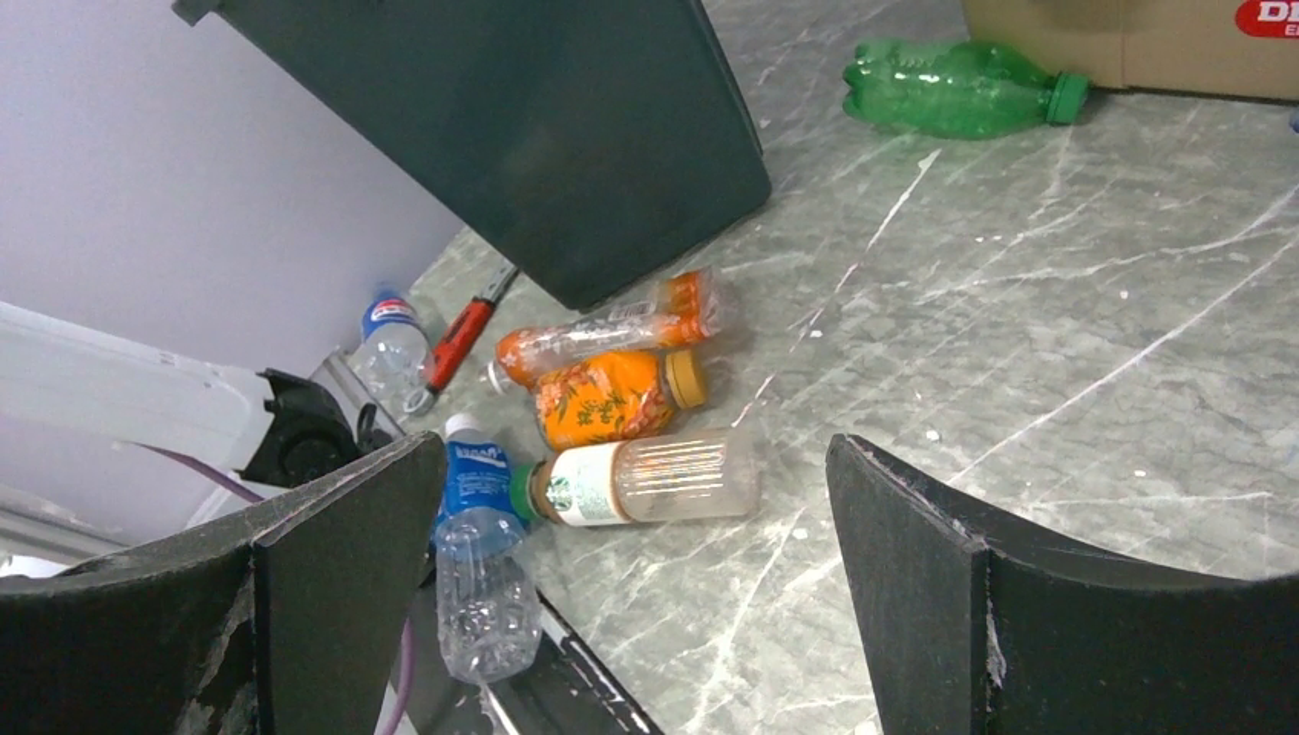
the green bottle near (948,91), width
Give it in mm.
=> I'd estimate 65 mm.
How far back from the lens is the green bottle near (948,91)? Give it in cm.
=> Roughly 46.5 cm.
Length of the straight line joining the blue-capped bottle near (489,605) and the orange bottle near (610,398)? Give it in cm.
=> It comes to 15.1 cm.
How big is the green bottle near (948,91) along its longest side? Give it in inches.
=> 6.1 in end to end.
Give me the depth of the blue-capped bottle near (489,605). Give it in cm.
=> The camera is 40.6 cm from the blue-capped bottle near (489,605).
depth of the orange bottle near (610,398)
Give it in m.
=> Roughly 0.456 m from the viewpoint.
